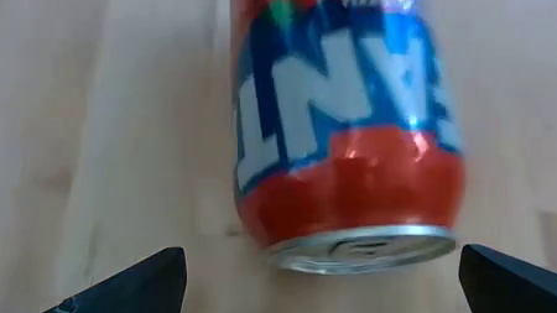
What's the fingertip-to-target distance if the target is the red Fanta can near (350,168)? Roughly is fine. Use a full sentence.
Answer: The red Fanta can near (350,168) sits 0.03 meters from the gripper's fingertips.
